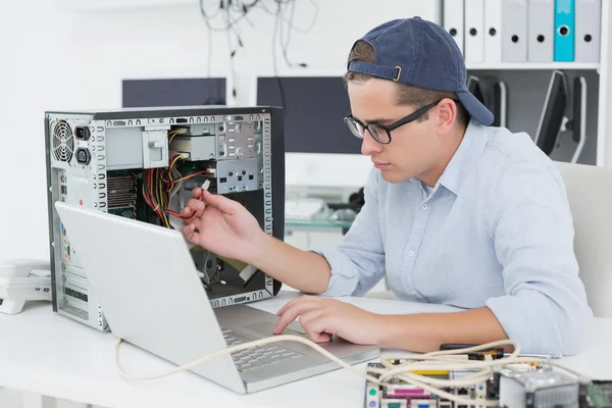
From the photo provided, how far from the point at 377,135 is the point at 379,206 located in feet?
0.93

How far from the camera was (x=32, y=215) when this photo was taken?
4.19 metres

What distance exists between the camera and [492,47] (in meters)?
2.80

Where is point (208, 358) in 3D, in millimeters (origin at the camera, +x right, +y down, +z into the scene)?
(-128, 203, 1034)

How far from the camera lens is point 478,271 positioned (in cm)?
150

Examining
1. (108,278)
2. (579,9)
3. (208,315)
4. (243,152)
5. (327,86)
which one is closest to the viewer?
(208,315)

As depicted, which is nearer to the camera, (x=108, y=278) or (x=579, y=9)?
(x=108, y=278)

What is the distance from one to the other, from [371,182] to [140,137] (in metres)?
0.56

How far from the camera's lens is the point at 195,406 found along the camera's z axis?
3.44 feet

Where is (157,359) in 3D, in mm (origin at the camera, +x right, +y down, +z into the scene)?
(-229, 240, 1213)

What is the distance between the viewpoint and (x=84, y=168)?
1340mm

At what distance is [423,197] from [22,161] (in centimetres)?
312

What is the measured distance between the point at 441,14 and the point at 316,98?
0.67 meters

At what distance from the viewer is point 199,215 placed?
1500 millimetres

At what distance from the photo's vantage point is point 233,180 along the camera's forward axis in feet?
5.05

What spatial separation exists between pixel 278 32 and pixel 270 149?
209cm

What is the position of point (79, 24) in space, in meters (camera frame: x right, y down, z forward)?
(-1.15, -0.91, 3.99)

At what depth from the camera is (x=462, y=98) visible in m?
1.47

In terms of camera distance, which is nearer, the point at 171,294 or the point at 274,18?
the point at 171,294

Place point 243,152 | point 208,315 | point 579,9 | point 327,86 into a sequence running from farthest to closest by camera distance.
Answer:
point 327,86, point 579,9, point 243,152, point 208,315

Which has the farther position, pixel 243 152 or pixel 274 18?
pixel 274 18

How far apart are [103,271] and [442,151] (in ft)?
2.24

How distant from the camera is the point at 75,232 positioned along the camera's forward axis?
1178mm
